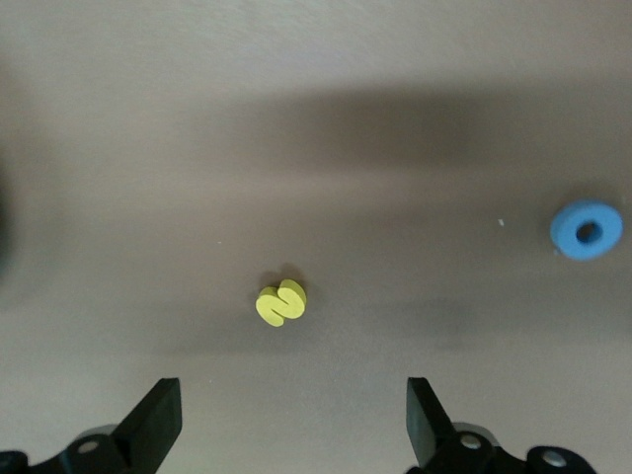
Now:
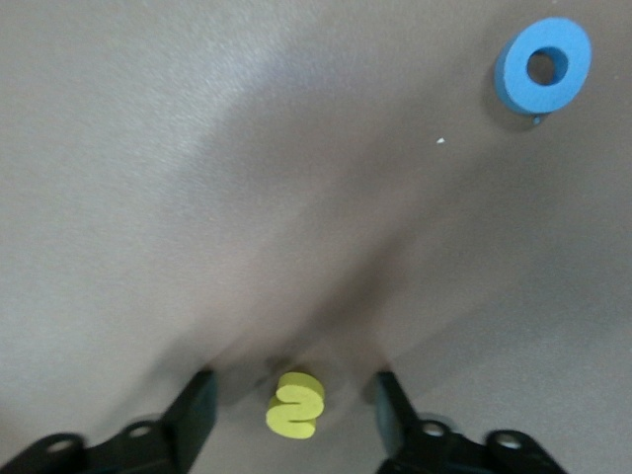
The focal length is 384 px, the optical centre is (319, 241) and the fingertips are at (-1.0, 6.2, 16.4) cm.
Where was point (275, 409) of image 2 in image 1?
[268, 296]
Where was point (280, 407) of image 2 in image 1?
[273, 298]
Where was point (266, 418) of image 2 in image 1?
[257, 298]
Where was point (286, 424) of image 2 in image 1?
[268, 310]
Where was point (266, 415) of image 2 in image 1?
[259, 296]
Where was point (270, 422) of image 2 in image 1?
[258, 302]
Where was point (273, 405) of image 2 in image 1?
[268, 293]
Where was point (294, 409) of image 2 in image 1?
[281, 305]
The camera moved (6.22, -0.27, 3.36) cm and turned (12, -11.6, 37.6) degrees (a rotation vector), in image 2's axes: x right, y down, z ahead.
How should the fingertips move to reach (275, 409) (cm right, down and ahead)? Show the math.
Match in image 1: (268, 296)
Lens distortion: small
Without the rotation = (268, 296) rotated by (-12, 11.6, -37.6) degrees = (414, 373)
Shift in x = 414 - 275 = 139 px
Pixels from centre = 414 - 319 = 95 px
Depth = (focal length × move right - pixels from centre × move ahead) / shift = (384 × 6.22 - 95 × 3.36) / 139 = (2388.48 - 319.2) / 139 = 2069.28 / 139 = 14.9 cm
Right of the camera = (x - centre x) × depth / focal length = (275 - 319) × 14.9 / 384 = -1.7 cm
Down from the camera = (y - centre y) × depth / focal length = (409 - 241) × 14.9 / 384 = 6.5 cm
Offset = (right, down, depth) - fingertips = (-1.7, 6.5, 14.9) - (-1.0, 6.2, 16.4) = (-0.7, 0.3, -1.5) cm
Would closing now pinch that exact spot? yes
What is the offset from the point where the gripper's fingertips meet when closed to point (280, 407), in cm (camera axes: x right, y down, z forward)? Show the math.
Match in image 1: (273, 298)
Lens distortion: small
Without the rotation = (273, 298) rotated by (-12, 11.6, -37.6) degrees = (419, 371)
Shift in x = 419 - 280 = 139 px
Pixels from centre = 419 - 319 = 100 px
Depth = (focal length × move right - pixels from centre × move ahead) / shift = (384 × 6.22 - 100 × 3.36) / 139 = (2388.48 - 336) / 139 = 2052.48 / 139 = 14.8 cm
Right of the camera = (x - centre x) × depth / focal length = (280 - 319) × 14.8 / 384 = -1.5 cm
Down from the camera = (y - centre y) × depth / focal length = (407 - 241) × 14.8 / 384 = 6.4 cm
Offset = (right, down, depth) - fingertips = (-1.5, 6.4, 14.8) - (-1.0, 6.2, 16.4) = (-0.5, 0.2, -1.6) cm
Would closing now pinch that exact spot? yes
